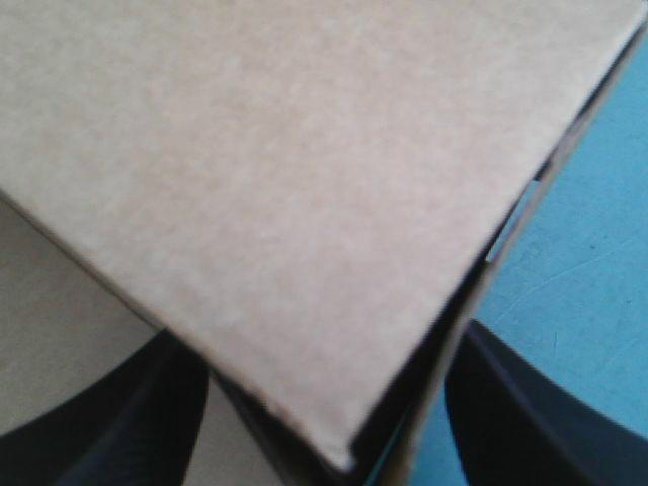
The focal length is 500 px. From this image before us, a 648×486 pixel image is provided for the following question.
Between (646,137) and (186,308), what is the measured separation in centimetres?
29.1

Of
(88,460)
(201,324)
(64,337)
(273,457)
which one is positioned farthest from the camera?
(64,337)

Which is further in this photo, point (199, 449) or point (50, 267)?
point (50, 267)

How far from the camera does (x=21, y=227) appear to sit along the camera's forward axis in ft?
0.952

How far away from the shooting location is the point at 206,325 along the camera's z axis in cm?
9.1

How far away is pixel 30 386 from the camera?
25.5cm

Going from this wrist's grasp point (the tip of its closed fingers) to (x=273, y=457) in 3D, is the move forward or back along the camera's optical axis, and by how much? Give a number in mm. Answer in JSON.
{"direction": "forward", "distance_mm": 108}

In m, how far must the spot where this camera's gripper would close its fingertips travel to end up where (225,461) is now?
0.145

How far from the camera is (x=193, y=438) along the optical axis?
0.109m

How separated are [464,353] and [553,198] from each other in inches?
7.79

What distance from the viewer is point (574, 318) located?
251 mm

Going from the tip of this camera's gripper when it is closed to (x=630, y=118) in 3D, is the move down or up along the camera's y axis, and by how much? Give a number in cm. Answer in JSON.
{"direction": "up", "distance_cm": 9.0}

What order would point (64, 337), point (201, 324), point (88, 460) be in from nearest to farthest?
point (88, 460) < point (201, 324) < point (64, 337)

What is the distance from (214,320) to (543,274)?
8.48 inches

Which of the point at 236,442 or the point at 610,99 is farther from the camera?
the point at 610,99

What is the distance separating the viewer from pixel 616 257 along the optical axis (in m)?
0.261

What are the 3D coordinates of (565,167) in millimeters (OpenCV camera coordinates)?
(136, -29, 282)

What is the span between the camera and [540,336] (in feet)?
0.816

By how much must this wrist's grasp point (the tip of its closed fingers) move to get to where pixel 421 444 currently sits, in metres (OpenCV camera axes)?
(0.044, 0.071, 0.109)

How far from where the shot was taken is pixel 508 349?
103 millimetres

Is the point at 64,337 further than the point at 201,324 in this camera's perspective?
Yes

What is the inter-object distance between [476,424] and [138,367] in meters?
0.067

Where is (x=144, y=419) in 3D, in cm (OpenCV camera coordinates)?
(-2.9, 3.2, 8.2)

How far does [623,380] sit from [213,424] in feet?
0.641

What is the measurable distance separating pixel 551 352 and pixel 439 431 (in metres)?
0.067

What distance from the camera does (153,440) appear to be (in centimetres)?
8.7

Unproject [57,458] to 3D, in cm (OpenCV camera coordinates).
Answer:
(-3.3, 3.0, 6.4)
